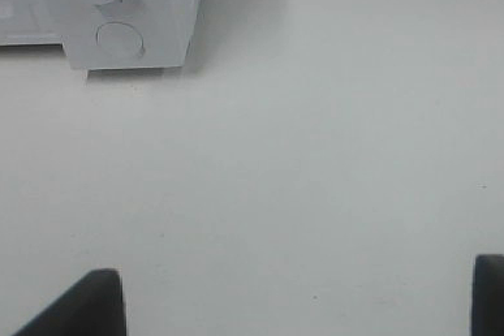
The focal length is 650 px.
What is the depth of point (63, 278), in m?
0.385
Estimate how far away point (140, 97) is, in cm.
50.4
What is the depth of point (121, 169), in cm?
44.5
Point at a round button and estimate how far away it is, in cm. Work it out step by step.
Position in the image: (120, 39)
Endpoints: (98, 41), (142, 41)
Apparent size = 142 - 98 = 44 px
Physical size ≈ 3.3 cm
Distance = focal length · physical size / apparent size = 650 · 3.3 / 44 = 48.8 cm
